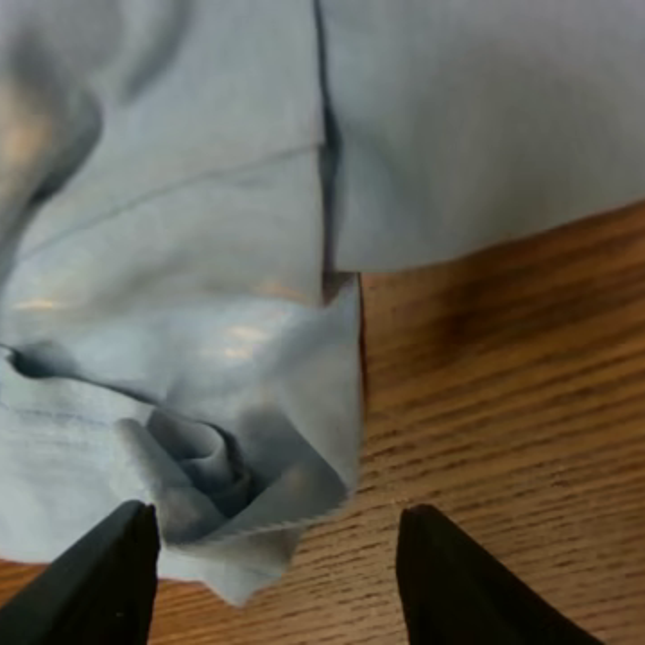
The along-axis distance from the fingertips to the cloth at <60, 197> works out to 3.9 cm.
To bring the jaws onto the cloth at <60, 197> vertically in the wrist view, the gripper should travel 4.6 cm up.
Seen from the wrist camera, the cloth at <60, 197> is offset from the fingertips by 4.2 cm left.
